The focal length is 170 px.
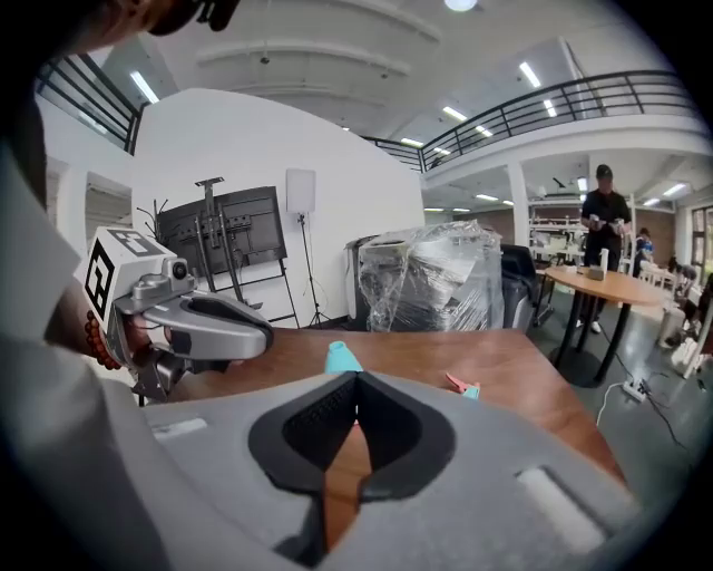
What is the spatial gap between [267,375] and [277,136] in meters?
2.112

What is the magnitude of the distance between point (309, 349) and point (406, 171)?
9.059 feet

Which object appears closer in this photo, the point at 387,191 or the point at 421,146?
the point at 387,191

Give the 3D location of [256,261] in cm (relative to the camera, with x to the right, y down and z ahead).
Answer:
(-87.6, -21.0, 131.9)

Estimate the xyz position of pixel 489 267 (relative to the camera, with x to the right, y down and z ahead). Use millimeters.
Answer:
(589, -85, 646)

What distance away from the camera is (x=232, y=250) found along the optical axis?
1.208 metres

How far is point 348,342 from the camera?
1.653 feet

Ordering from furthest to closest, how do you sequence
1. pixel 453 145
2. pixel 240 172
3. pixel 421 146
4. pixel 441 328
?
pixel 421 146 > pixel 453 145 > pixel 240 172 > pixel 441 328

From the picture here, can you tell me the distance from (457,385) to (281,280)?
1.630m

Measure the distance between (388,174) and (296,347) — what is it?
7.918 feet

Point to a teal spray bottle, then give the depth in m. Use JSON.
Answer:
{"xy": [339, 357], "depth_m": 0.238}

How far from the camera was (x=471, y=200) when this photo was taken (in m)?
4.156

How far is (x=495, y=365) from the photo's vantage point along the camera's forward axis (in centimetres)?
30.6

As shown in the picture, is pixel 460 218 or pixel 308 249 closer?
pixel 308 249

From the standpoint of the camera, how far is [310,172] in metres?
1.315

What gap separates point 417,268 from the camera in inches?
23.56

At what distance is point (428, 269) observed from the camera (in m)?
0.580

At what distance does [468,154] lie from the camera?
104.84 inches
